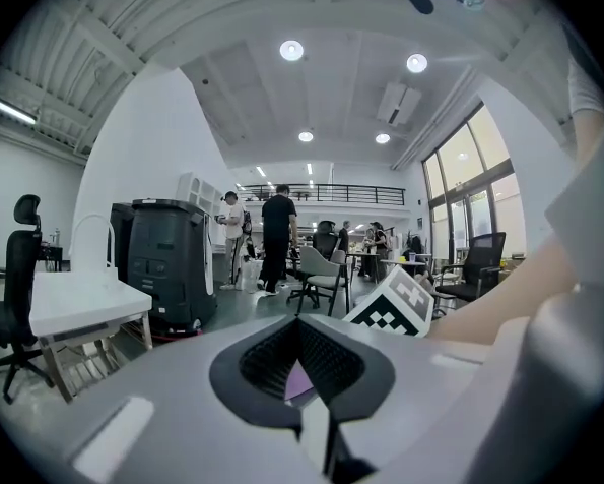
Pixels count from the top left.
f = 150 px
farther of the surface at (198, 308) and the surface at (294, 193): surface at (294, 193)
the surface at (256, 188) range from camera (centimetres): 682
the surface at (205, 206) distance to camera (centimetres): 242
